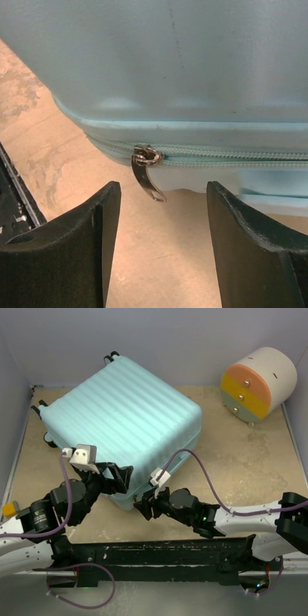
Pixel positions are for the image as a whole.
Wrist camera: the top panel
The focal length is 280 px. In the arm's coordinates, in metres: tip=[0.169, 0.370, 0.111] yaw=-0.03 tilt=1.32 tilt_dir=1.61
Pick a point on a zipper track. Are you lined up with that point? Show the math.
Zipper track: at (306, 157)
Where the gripper would land if lowered straight down: (191, 223)
Gap right in the image ≈ 0.068 m
Gap up in the image ≈ 0.002 m
Image right, in the arm's axes = (cos(yaw), sin(yaw)) = (cos(-0.03), sin(-0.03)) = (1.000, -0.030)
Image up, in the arm's axes = (-sin(yaw), cos(yaw)) = (0.030, 1.000)
Move = gap right * image right + gap up * image up = 0.068 * (1.000, -0.030) + 0.002 * (0.030, 1.000) = (0.068, 0.000) m
Target = tip + move = (0.169, 0.370) + (0.068, 0.000) = (0.237, 0.370) m
Distance to move = sqrt(0.068^2 + 0.000^2) = 0.068 m
Lined up (within 0.02 m)? 0.068 >= 0.02, so no
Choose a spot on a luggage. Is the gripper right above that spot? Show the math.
Luggage: at (210, 77)
Where the gripper would land if lowered straight down: (191, 223)
Gap right in the image ≈ 0.033 m
Gap up in the image ≈ 0.013 m
Image right, in the arm's axes = (cos(yaw), sin(yaw)) = (cos(-0.03), sin(-0.03)) = (1.000, -0.030)
Image up, in the arm's axes = (-sin(yaw), cos(yaw)) = (0.030, 1.000)
Move = gap right * image right + gap up * image up = 0.033 * (1.000, -0.030) + 0.013 * (0.030, 1.000) = (0.033, 0.012) m
Target = tip + move = (0.169, 0.370) + (0.033, 0.012) = (0.202, 0.382) m
Distance to move = sqrt(0.033^2 + 0.012^2) = 0.035 m
Lined up (within 0.02 m)? 0.035 >= 0.02, so no
